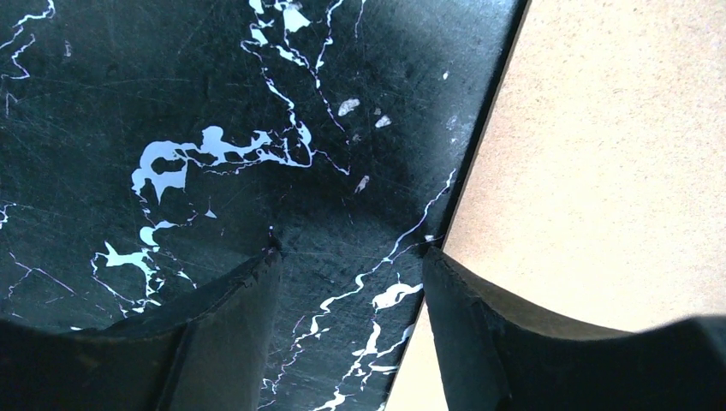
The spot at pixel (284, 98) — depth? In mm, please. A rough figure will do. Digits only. 108
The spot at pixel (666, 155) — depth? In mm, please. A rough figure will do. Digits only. 119
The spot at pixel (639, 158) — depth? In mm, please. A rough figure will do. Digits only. 120
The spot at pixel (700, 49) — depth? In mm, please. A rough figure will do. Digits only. 98
